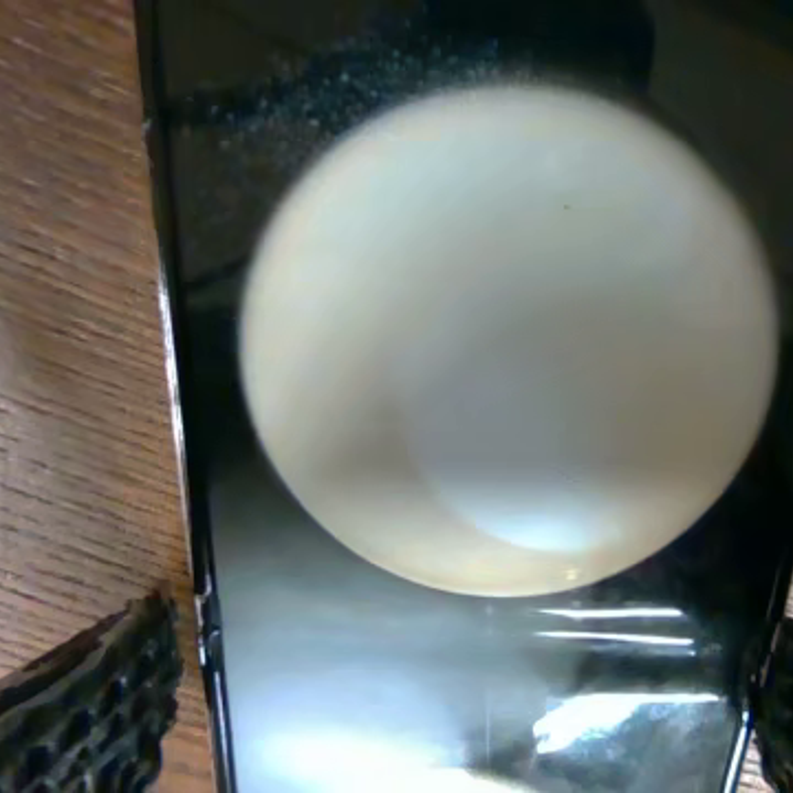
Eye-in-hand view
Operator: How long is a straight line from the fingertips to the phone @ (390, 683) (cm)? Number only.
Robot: 1.1
